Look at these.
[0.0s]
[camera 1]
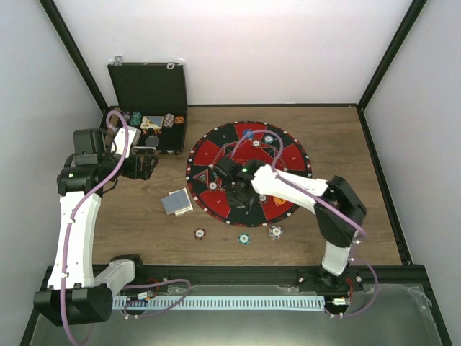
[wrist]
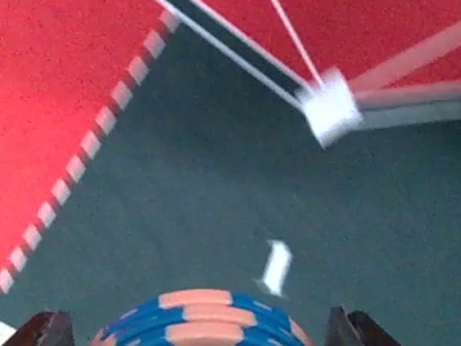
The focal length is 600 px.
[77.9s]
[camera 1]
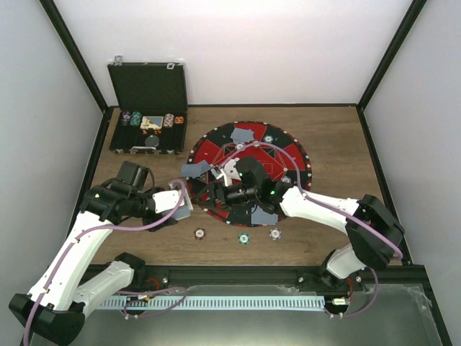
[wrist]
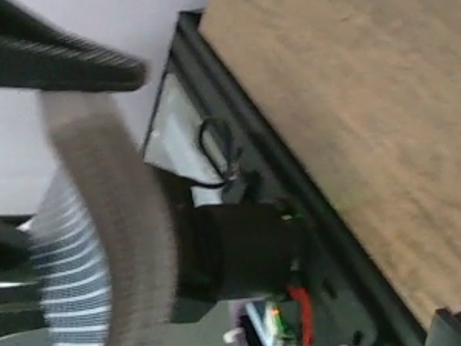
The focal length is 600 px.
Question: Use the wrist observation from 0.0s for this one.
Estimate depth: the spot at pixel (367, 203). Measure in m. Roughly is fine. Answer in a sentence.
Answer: The z-distance from the camera to the spot at pixel (367, 203) is 0.16 metres.

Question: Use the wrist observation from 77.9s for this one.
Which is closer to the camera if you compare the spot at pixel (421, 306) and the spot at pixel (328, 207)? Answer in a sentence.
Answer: Of the spot at pixel (421, 306) and the spot at pixel (328, 207), the lower depth value goes to the spot at pixel (421, 306).

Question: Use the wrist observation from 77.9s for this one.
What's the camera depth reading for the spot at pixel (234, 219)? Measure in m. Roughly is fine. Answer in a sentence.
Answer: The camera is separated from the spot at pixel (234, 219) by 0.39 metres.

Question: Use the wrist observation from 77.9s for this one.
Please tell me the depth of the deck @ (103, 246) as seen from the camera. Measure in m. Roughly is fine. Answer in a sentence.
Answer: Seen from the camera, the deck @ (103, 246) lies at a depth of 0.12 metres.

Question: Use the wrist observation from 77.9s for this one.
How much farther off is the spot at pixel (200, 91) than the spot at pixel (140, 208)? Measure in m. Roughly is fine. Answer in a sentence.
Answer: The spot at pixel (200, 91) is more remote from the camera than the spot at pixel (140, 208) by 0.45 metres.

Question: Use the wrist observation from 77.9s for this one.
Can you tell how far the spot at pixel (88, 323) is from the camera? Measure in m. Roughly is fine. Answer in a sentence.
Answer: The estimated depth of the spot at pixel (88, 323) from the camera is 0.13 metres.

